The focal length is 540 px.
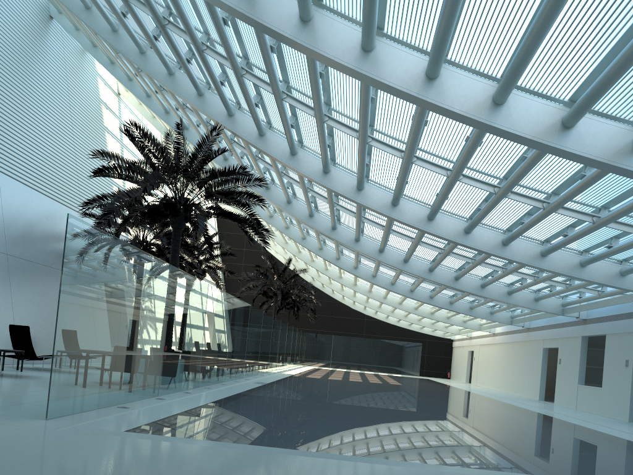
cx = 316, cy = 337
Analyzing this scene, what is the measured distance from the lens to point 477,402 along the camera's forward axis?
18501mm

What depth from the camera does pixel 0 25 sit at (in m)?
17.2

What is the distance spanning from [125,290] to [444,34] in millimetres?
5930

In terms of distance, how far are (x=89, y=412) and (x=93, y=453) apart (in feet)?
9.20

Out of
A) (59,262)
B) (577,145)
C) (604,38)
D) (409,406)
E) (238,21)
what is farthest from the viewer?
(604,38)

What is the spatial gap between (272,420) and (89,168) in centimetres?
1781

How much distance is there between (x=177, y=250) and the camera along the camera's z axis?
563 inches

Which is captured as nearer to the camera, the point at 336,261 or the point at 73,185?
the point at 73,185

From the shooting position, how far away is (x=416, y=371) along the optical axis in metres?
42.5

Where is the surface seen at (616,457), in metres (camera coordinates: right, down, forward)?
(4.73, 1.89, 8.50)

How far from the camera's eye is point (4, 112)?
55.0 ft

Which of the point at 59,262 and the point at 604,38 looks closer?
the point at 59,262

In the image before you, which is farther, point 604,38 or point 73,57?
point 604,38

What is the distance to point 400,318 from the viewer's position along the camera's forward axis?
3746 cm

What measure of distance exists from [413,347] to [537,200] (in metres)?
32.7

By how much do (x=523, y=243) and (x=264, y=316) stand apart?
11988mm

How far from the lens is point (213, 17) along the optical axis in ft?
29.2

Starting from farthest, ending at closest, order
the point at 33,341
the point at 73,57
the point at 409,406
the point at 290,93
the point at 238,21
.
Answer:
the point at 73,57
the point at 33,341
the point at 409,406
the point at 290,93
the point at 238,21

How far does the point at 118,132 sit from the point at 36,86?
717cm

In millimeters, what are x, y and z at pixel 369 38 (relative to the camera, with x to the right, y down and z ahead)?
(689, -3897, 7024)

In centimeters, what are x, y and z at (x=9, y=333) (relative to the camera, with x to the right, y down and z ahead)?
(-814, -13, 1430)

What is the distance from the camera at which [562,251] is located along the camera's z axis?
13092 mm

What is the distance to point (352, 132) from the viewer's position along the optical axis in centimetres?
1057
